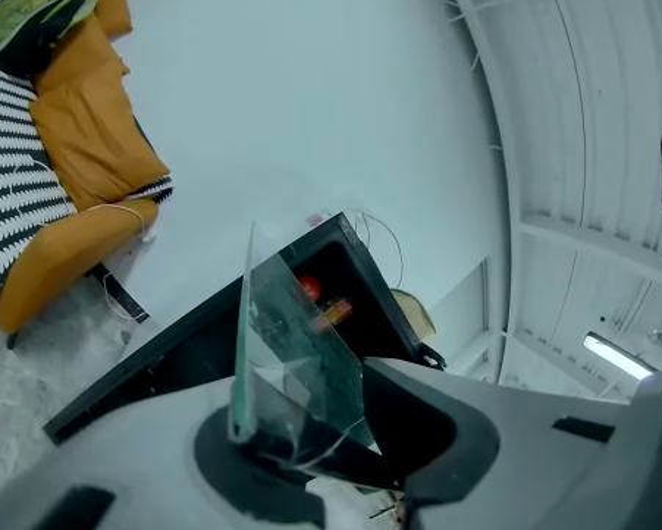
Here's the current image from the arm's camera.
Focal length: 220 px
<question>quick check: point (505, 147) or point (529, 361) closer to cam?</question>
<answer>point (505, 147)</answer>
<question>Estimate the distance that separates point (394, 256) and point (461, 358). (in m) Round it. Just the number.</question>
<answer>2.4</answer>
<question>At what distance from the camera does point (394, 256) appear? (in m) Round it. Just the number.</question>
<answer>1.3</answer>
